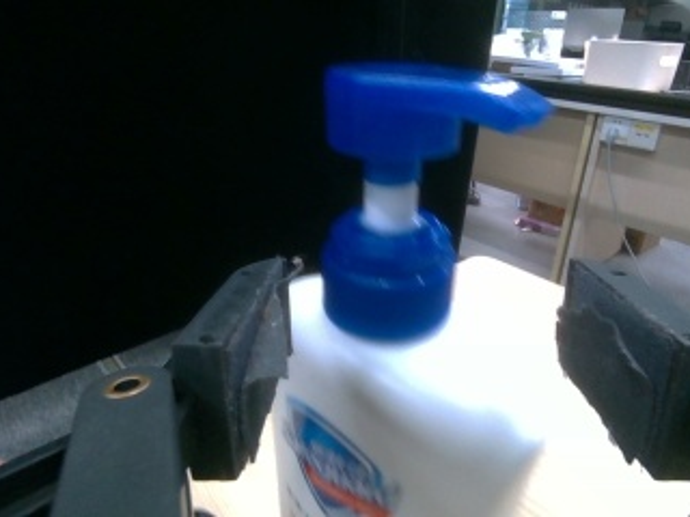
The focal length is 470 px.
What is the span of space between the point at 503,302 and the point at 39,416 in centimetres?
45.9

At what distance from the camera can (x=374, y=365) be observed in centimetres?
12.1

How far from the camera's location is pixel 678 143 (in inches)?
51.97

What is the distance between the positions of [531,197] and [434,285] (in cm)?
179.1

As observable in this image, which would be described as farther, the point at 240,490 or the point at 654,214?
the point at 654,214

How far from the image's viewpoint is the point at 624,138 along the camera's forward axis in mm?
1423

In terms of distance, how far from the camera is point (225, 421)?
0.071 m

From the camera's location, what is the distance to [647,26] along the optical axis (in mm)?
3968

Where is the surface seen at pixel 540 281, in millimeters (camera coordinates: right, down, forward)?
(235, 27, 546)

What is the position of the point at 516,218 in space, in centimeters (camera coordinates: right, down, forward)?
(90.0, -20.9, 239.4)

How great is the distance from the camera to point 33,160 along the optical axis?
95.6 centimetres

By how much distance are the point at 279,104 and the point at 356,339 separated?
1210mm

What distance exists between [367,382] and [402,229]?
0.041 meters

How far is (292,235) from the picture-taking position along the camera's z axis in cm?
140.9

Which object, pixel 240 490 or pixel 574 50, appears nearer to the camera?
pixel 240 490

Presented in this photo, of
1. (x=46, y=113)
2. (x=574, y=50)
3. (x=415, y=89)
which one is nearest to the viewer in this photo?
(x=415, y=89)

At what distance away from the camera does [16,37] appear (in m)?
0.878
